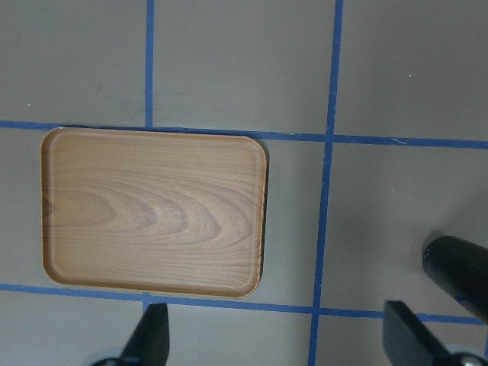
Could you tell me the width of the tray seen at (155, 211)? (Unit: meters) 0.313 meters
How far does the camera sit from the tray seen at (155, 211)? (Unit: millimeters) 495 millimeters
